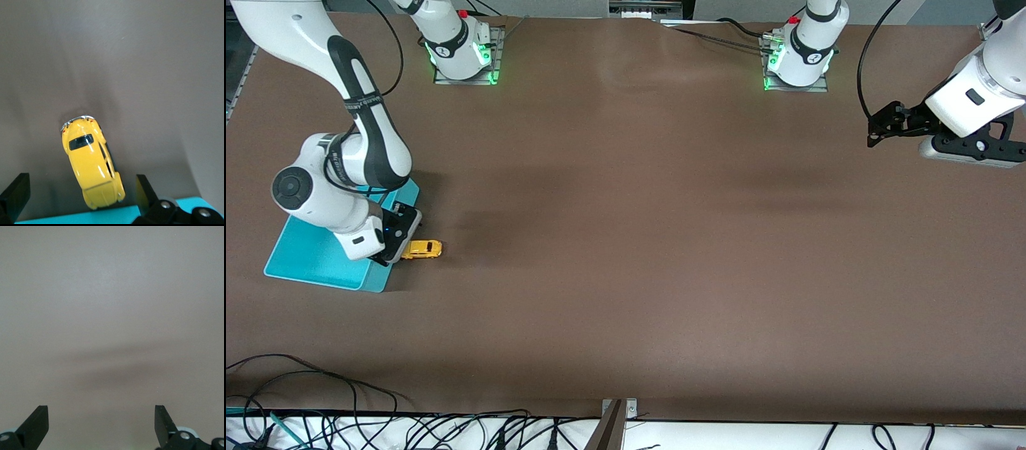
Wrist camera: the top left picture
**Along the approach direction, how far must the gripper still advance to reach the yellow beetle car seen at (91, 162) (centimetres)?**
Approximately 2.7 centimetres

